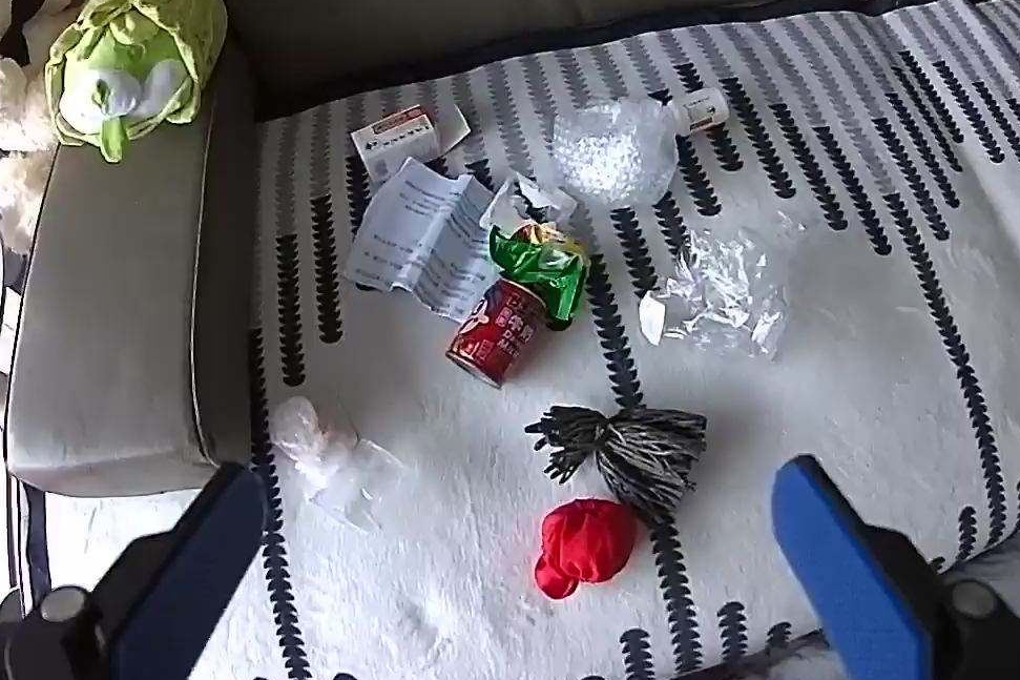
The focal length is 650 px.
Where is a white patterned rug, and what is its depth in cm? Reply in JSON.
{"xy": [881, 366], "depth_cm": 60.4}
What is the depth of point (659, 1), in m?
0.839
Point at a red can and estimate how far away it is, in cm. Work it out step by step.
Location: (498, 329)
Endpoints: (467, 371), (530, 292)
Size in pixels = sqrt((530 - 467)**2 + (371 - 292)**2) = 101 px
Physical size ~ 9.5 cm
Distance from the camera = focal length * physical size / size in pixels = 650 * 9.5 / 101 = 61.1 cm
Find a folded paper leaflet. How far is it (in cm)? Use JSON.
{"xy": [424, 234], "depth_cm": 68.1}
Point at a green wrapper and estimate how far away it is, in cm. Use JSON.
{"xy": [540, 266], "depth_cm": 61.4}
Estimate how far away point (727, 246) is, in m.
0.571
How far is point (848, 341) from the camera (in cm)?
61.8
